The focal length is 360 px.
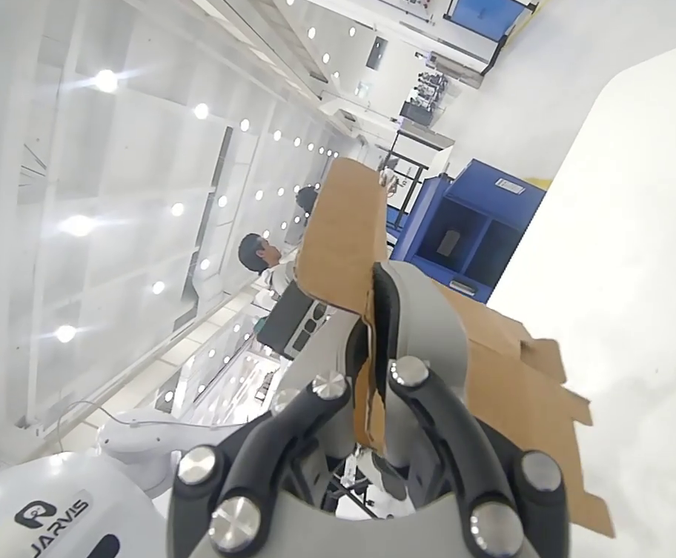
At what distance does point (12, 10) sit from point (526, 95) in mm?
4726

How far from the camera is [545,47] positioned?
11.566ft

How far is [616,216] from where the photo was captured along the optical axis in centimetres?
45.6

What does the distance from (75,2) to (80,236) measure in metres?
2.302

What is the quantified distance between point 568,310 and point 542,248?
177 millimetres

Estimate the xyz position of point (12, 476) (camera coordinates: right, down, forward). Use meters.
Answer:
(-0.358, 0.216, 0.380)

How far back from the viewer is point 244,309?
22.257 ft

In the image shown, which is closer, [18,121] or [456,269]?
[456,269]

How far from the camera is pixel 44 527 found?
327 millimetres

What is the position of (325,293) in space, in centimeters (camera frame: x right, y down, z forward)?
(-0.2, 0.4, 11.2)

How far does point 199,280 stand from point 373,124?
436.8cm

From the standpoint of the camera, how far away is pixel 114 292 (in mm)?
4773

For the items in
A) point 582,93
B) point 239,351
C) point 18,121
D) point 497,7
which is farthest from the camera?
point 239,351

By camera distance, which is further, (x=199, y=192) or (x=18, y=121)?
(x=199, y=192)

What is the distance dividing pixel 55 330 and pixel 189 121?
3164 millimetres

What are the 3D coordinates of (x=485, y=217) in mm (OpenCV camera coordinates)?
(587, -240, 1316)

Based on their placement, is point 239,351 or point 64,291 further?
point 239,351

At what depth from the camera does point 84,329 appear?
451.0 centimetres

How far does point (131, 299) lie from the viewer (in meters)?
5.074

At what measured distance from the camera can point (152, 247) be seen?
16.856 ft

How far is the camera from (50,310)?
4.023 metres

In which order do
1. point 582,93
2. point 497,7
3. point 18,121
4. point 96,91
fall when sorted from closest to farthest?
point 582,93 → point 18,121 → point 96,91 → point 497,7

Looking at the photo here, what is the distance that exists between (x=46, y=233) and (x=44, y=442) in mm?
2586
